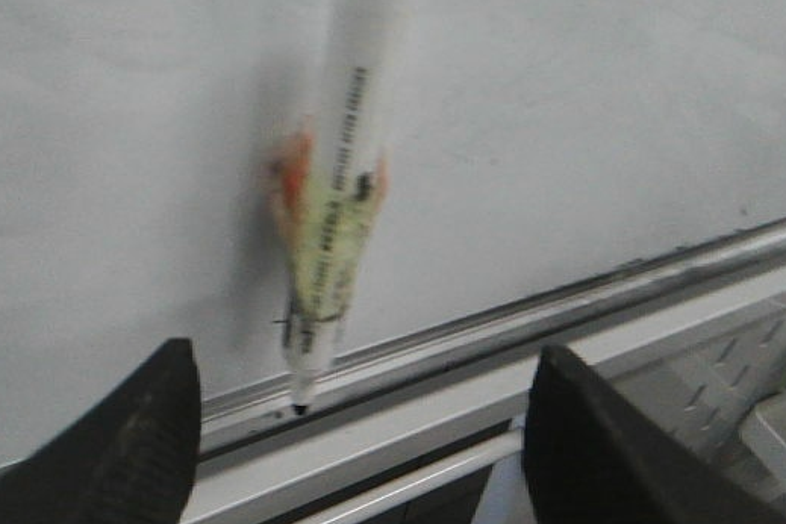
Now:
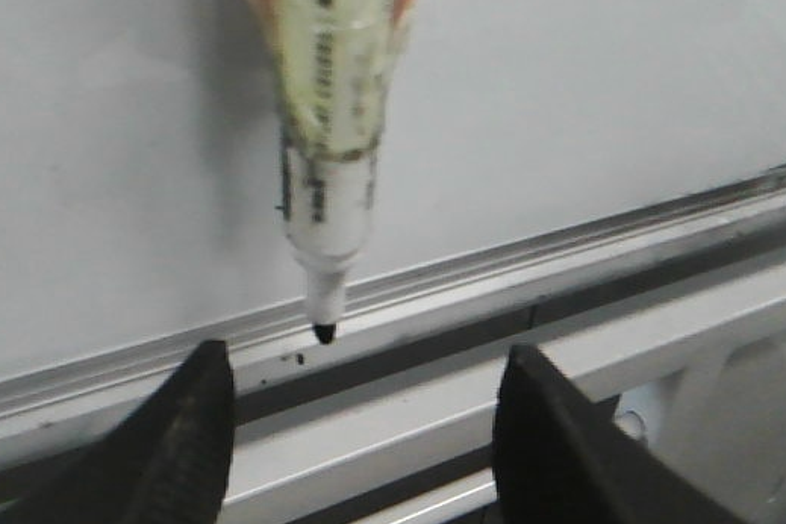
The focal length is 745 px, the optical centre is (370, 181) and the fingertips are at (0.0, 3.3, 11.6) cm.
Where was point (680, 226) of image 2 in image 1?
[552, 308]
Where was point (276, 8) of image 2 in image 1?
[297, 245]
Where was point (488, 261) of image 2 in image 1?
[414, 341]
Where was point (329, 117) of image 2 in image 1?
[320, 300]
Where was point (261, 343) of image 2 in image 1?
[251, 405]
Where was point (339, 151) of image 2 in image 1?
[323, 317]
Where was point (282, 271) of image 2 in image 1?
[275, 359]
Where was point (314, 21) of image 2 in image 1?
[318, 256]
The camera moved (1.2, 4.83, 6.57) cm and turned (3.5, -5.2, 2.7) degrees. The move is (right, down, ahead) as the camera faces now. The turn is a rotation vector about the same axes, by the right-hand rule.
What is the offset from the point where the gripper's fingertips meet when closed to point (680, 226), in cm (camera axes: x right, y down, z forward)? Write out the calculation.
Same point in image 1: (552, 308)
Lens distortion: small
With the camera's turn undone = (552, 308) rotated by (-3.5, 5.2, -2.7) degrees = (635, 349)
Parallax in y = 349 - 226 = 123 px
Pixels from centre = 349 - 181 = 168 px
Depth = (focal length * move down - pixels from centre * move ahead) / parallax = (745 * 4.83 - 168 * 6.57) / 123 = (3598.35 - 1103.76) / 123 = 2494.59 / 123 = 20.3 cm
Right of the camera = (x - centre x) * depth / focal length = (680 - 370) * 20.3 / 745 = 8.4 cm
Down from the camera = (y - centre y) * depth / focal length = (226 - 181) * 20.3 / 745 = 1.2 cm
Offset = (right, down, depth) - fingertips = (8.4, 1.2, 20.3) - (0.0, 3.3, 11.6) = (8.4, -2.1, 8.7) cm
Between the fingers? no
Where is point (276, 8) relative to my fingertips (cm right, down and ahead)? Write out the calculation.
Same point in image 1: (297, 245)
Lens distortion: small
With the camera's turn undone = (297, 245) rotated by (-3.5, 5.2, -2.7) degrees = (369, 293)
Parallax in y = 293 - 8 = 285 px
Pixels from centre = 293 - 181 = 112 px
Depth = (focal length * move down - pixels from centre * move ahead) / parallax = (745 * 4.83 - 112 * 6.57) / 285 = (3598.35 - 735.84) / 285 = 2862.51 / 285 = 10.0 cm
Right of the camera = (x - centre x) * depth / focal length = (276 - 370) * 10.0 / 745 = -1.3 cm
Down from the camera = (y - centre y) * depth / focal length = (8 - 181) * 10.0 / 745 = -2.3 cm
Offset = (right, down, depth) - fingertips = (-1.3, -2.3, 10.0) - (0.0, 3.3, 11.6) = (-1.3, -5.6, -1.6) cm
Between the fingers? no
